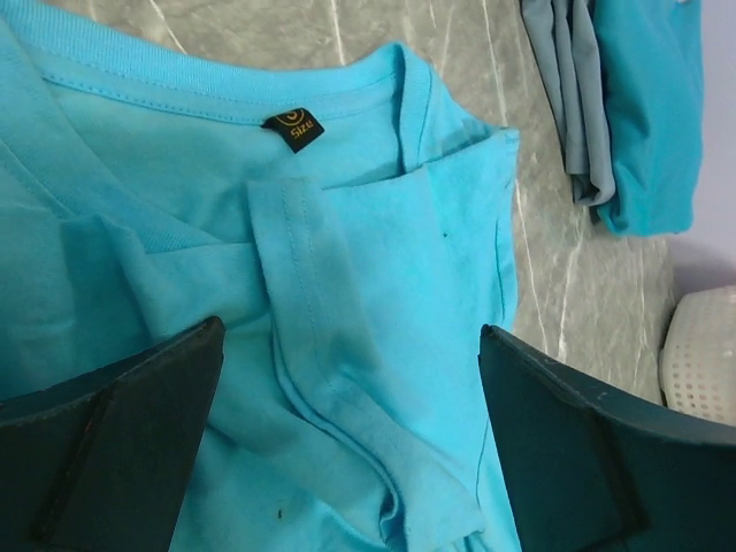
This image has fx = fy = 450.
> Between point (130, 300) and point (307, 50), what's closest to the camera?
Point (130, 300).
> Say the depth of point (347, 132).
~7.9 inches.
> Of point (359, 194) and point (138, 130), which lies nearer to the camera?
Point (138, 130).
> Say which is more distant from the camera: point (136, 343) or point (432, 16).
Point (432, 16).
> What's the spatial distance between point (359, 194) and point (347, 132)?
~1.2 inches.
